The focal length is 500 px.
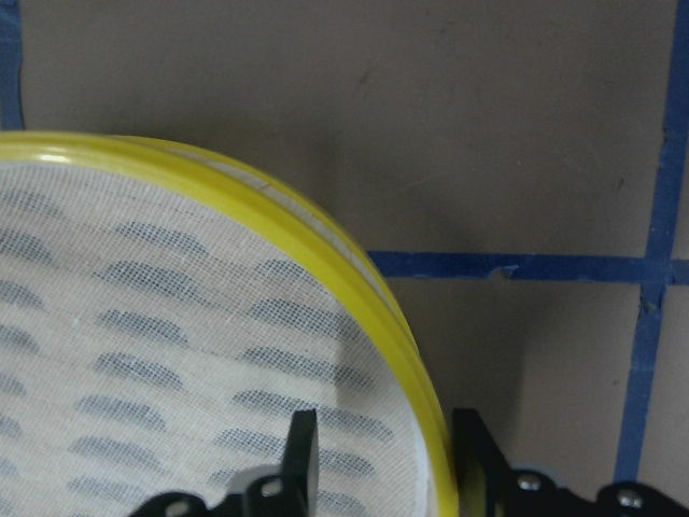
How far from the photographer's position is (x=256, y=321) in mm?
162

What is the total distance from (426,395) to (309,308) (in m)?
0.047

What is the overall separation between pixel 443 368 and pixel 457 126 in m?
0.090

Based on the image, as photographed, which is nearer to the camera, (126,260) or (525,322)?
(126,260)

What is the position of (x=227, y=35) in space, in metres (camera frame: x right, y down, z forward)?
(-0.040, -0.076, 0.170)

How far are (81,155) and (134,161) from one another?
0.013 metres

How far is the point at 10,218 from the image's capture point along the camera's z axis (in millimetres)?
153

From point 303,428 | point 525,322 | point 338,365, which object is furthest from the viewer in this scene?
point 525,322

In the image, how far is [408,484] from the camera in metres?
0.169

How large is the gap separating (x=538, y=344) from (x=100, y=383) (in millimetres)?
158

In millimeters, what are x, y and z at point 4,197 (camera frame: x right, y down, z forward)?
(-103, -18, 150)

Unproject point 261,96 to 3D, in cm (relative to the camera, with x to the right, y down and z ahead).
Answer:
(-3.0, -5.6, 17.4)

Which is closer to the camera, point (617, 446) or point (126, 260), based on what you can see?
point (126, 260)

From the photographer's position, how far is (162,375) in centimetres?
16.7

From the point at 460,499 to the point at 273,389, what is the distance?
0.219 ft

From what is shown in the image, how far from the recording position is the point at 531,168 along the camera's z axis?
0.179 m

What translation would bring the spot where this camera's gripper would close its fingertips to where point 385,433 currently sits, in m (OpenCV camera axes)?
(0.001, 0.001, 0.007)

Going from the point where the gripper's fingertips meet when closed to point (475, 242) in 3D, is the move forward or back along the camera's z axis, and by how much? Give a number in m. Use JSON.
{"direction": "forward", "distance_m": 0.023}

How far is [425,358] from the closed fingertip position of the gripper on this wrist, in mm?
41

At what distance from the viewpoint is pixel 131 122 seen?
0.574 ft

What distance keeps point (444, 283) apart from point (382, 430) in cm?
5.7

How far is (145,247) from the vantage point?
0.512 ft

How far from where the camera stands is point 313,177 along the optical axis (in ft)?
0.586

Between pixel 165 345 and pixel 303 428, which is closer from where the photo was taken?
pixel 303 428

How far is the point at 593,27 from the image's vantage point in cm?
17.0

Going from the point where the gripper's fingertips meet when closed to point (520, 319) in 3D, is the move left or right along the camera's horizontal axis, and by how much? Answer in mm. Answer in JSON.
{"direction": "right", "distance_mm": 54}

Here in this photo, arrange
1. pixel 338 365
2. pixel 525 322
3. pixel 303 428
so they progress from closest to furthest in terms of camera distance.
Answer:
pixel 303 428 → pixel 338 365 → pixel 525 322
